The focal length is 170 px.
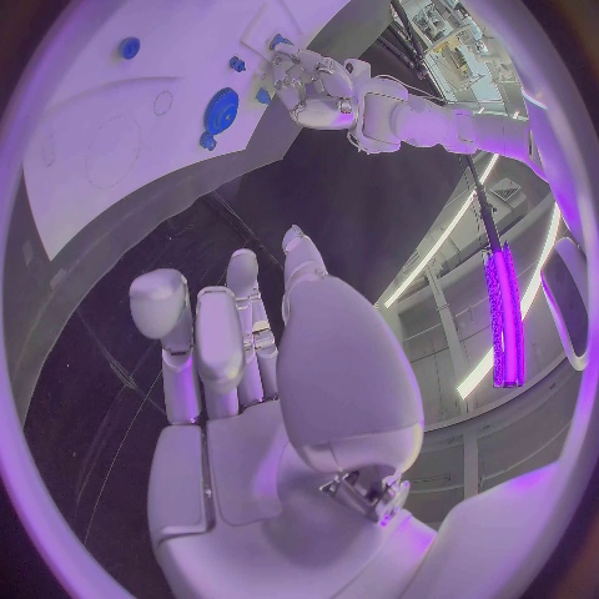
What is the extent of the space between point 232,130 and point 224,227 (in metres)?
0.64

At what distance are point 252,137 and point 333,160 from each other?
69.2 cm

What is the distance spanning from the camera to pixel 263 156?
451 millimetres

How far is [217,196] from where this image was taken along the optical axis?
0.78 metres

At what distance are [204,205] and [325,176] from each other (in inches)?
26.32

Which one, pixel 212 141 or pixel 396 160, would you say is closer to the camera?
pixel 212 141

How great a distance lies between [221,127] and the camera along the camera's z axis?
16.9 centimetres

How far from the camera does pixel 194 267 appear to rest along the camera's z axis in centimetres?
68.4

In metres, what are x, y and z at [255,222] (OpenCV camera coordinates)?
(-0.227, -0.356, 0.930)

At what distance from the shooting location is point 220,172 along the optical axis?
0.30m

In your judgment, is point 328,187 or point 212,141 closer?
point 212,141

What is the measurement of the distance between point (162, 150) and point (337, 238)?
1.03 meters

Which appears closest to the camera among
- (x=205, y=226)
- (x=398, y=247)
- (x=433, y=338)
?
(x=205, y=226)

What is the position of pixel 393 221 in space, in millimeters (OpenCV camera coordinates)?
(693, -434, 1011)

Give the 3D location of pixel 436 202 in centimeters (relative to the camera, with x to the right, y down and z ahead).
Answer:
(110.3, -60.1, 95.5)

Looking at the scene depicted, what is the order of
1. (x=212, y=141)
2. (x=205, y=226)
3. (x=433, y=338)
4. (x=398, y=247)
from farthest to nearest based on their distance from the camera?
(x=433, y=338) → (x=398, y=247) → (x=205, y=226) → (x=212, y=141)

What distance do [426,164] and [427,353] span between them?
235.1 cm

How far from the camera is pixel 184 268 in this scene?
64.6 centimetres

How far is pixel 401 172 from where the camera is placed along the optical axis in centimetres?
86.1

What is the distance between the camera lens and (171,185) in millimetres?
190

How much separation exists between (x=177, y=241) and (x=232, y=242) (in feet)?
0.92

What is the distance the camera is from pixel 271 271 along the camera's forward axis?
3.126ft
